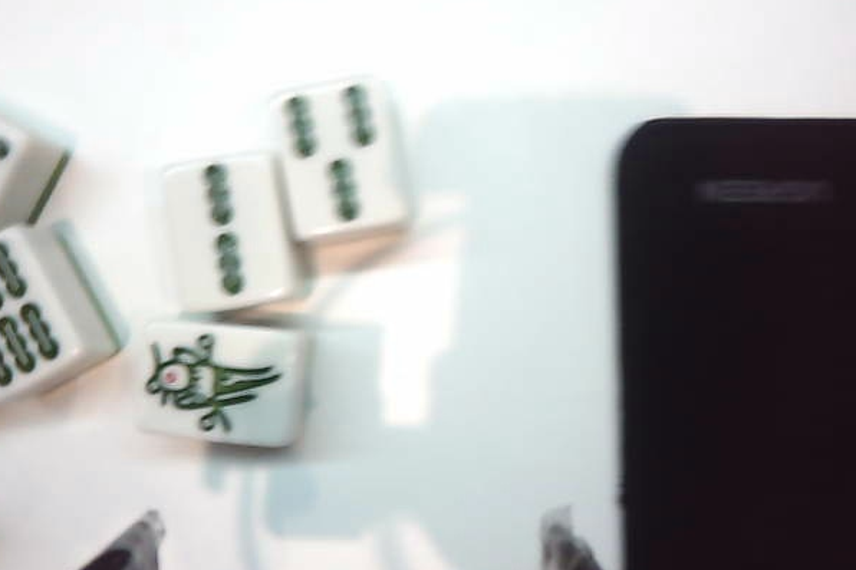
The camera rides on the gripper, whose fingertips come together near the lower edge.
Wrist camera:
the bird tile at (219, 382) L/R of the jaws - Left
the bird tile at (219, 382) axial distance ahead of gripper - 81 millimetres
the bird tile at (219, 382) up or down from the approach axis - Down
